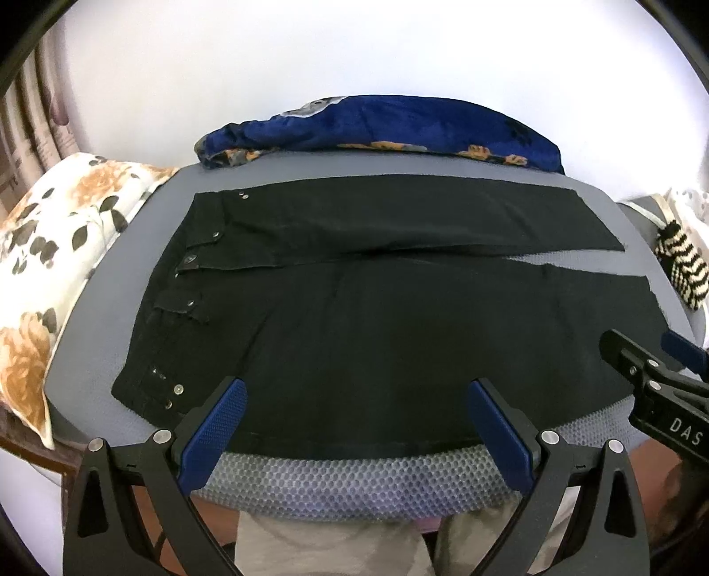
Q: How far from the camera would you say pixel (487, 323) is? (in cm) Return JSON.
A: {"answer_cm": 24}
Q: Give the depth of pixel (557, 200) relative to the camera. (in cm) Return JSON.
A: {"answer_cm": 40}
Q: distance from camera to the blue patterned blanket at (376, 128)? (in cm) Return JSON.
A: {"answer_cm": 43}
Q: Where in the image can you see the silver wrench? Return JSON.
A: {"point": null}
